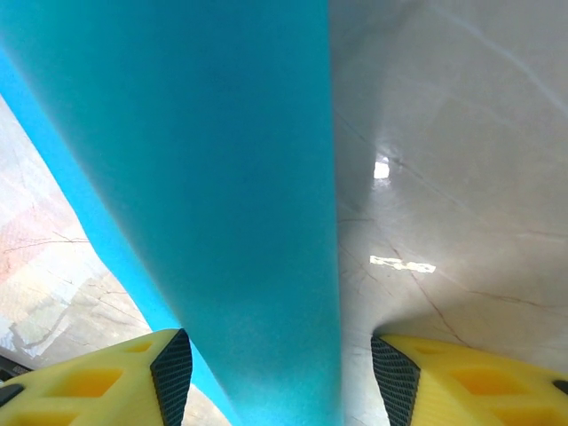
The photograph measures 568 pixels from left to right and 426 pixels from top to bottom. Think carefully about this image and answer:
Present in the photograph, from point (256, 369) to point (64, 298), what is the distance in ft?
0.421

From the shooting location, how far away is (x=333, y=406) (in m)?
0.112

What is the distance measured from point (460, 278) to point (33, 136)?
10.5 cm

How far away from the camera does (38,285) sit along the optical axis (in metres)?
0.175

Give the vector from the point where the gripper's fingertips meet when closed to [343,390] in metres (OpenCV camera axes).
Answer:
(0.020, 0.025, 0.024)

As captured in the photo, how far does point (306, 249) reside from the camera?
0.067m

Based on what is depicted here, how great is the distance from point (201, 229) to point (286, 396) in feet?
0.213

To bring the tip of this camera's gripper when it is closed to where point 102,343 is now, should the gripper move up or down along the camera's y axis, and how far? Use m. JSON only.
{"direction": "down", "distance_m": 0.039}

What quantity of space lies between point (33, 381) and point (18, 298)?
0.602ft

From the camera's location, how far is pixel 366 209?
0.064 metres

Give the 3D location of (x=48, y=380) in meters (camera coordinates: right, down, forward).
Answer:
(-0.043, 0.031, 0.065)

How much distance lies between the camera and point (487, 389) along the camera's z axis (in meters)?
0.069

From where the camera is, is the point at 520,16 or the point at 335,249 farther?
the point at 335,249

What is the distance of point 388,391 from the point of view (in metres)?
0.088

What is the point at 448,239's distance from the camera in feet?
0.200

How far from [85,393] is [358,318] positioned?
62 millimetres

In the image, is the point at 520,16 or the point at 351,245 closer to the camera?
the point at 520,16

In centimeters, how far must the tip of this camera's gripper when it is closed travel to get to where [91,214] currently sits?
6.7

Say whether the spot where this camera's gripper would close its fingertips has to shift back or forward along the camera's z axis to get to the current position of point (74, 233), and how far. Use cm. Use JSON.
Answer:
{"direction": "forward", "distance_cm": 2.6}

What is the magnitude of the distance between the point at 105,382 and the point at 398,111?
0.247ft

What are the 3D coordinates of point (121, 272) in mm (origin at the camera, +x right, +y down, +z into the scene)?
(-54, 20, 119)

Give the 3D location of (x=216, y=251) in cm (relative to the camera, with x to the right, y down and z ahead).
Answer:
(-1.2, 0.7, 6.8)

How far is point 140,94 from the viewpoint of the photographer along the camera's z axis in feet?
0.166

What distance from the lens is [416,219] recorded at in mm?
61

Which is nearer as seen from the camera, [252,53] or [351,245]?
[252,53]
